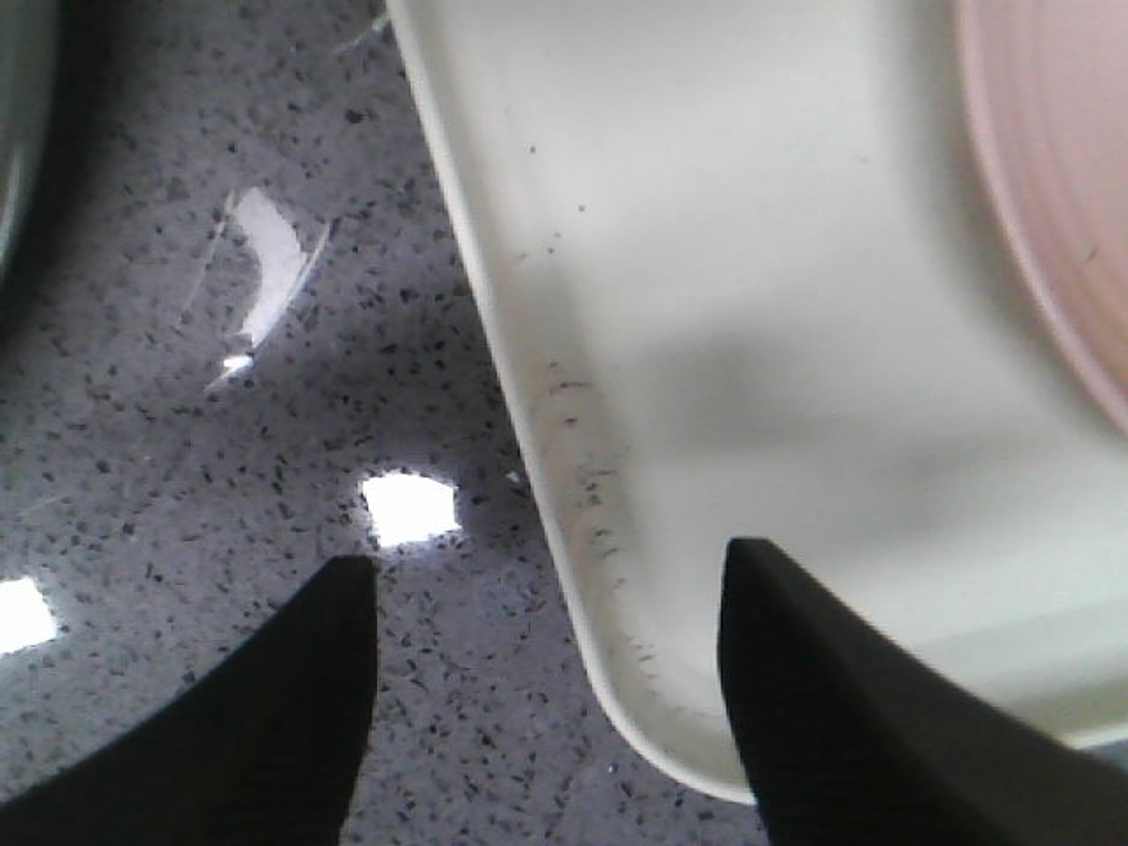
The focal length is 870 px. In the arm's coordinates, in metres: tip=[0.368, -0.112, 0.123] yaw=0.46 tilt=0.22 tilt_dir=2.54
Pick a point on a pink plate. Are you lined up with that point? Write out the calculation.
Pink plate: pixel (1044, 62)
Going straight down, the gripper lands at: (563, 513)
Offset right in the image ≈ 0.081 m
Offset up in the image ≈ 0.080 m
Image right, in the arm's axes = (cos(yaw), sin(yaw)) = (cos(0.46), sin(0.46)) = (0.896, 0.444)
Image up, in the arm's axes = (-sin(yaw), cos(yaw)) = (-0.444, 0.896)
Move = offset right × image right + offset up × image up = 0.081 × (0.896, 0.444) + 0.080 × (-0.444, 0.896) = (0.037, 0.108) m
Target = tip + move = (0.368, -0.112) + (0.037, 0.108) = (0.405, -0.004) m
Distance to move = √(0.037² + 0.108²) = 0.114 m
Lined up (within 0.02 m)? 0.114 ≥ 0.02, so no
